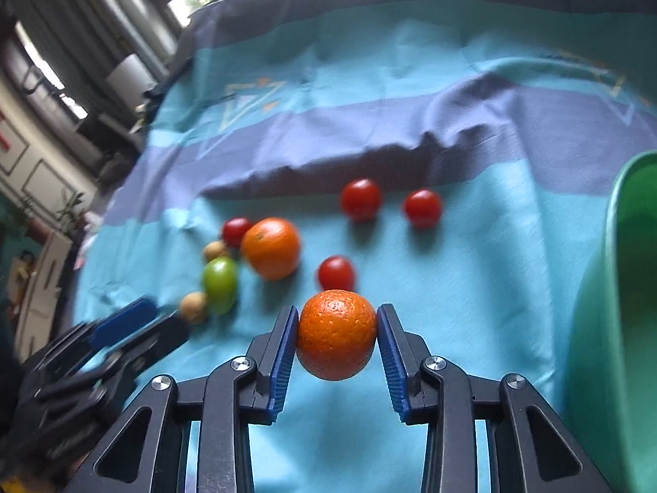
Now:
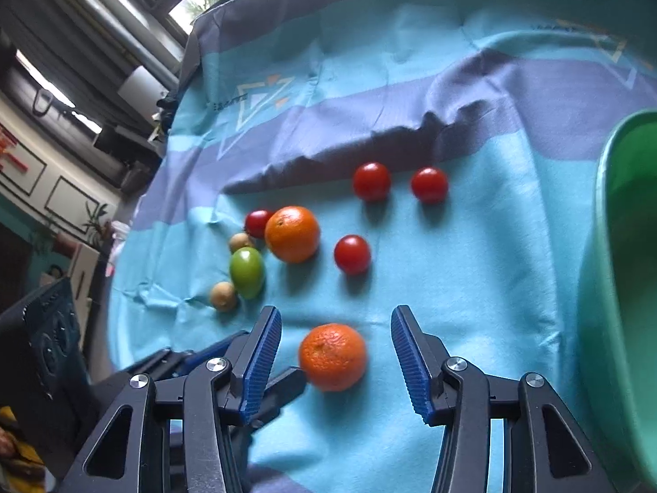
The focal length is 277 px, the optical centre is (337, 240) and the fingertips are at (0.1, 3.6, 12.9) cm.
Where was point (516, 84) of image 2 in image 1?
[517, 111]
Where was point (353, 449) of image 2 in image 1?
[331, 480]
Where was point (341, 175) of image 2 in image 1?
[328, 189]
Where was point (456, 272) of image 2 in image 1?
[445, 303]
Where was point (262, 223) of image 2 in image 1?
[240, 234]
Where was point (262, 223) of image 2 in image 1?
[240, 233]
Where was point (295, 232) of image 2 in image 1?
[276, 247]
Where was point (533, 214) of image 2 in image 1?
[532, 250]
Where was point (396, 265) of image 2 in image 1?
[383, 291]
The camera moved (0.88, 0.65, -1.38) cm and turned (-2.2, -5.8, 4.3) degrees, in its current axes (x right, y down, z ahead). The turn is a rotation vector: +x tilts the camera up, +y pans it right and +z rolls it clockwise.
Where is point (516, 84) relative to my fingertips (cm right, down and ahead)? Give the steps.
In image 1: (517, 111)
Lens distortion: too large to triangulate
Depth by eye ≈ 19.8 cm
Right of the camera ≈ 17.7 cm
Down from the camera ≈ -15.5 cm
Offset = (right, down, depth) - fingertips = (17.7, -15.5, 19.8) - (0.1, 3.6, 12.9) = (17.6, -19.1, 6.9) cm
Would closing now pinch that exact spot? no
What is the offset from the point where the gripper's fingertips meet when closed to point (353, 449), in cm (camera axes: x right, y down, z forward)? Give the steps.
In image 1: (331, 480)
Lens distortion: large, but it has little effect on this depth
Corrected for the turn = (331, 480) rotated by (2.2, 5.8, -4.3) degrees = (376, 462)
Disparity in x = 376 - 353 = 23 px
Pixels from centre = 376 - 337 = 39 px
Depth = (focal length · move right - pixels from centre · move ahead) / disparity = (277 · 0.88 - 39 · (-1.38)) / 23 = (243.76 - (-53.82)) / 23 = 297.58 / 23 = 12.9 cm
Right of the camera ≈ 1.0 cm
Down from the camera ≈ 12.3 cm
Offset = (right, down, depth) - fingertips = (1.0, 12.3, 12.9) - (0.1, 3.6, 12.9) = (0.9, 8.7, 0.0) cm
Would closing now pinch that exact spot? no
